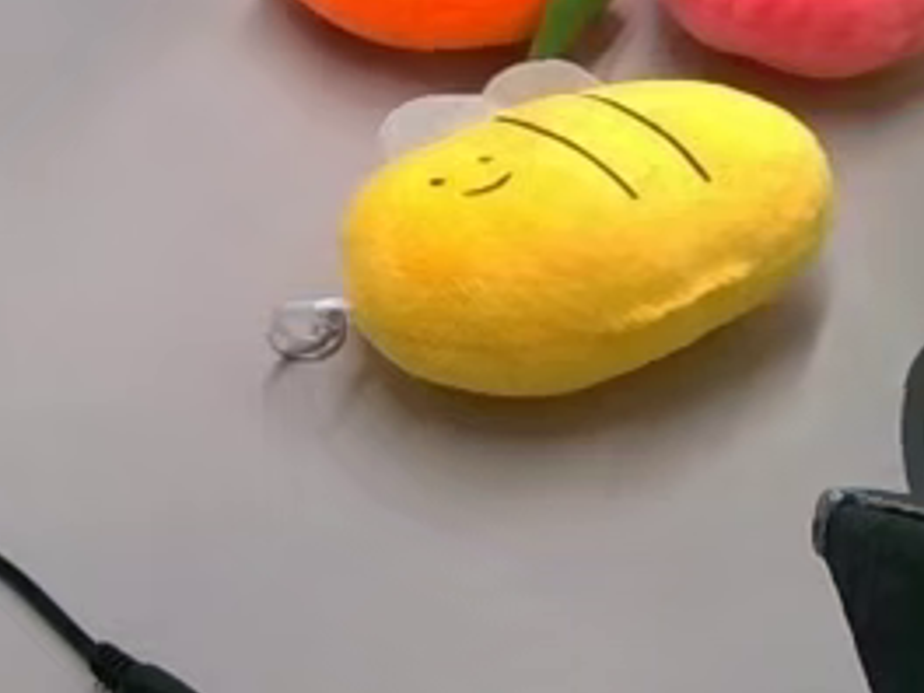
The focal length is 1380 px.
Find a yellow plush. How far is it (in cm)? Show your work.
Position in the image: (589, 225)
Edges: (344, 229), (824, 229)
Size in the image = 824 - 344 = 480 px
Actual size ≈ 10.1 cm
Distance from the camera = focal length · actual size / size in the image = 1380 · 10.1 / 480 = 29.0 cm
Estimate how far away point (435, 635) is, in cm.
26.0
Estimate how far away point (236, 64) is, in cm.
38.1
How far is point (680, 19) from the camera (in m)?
0.343
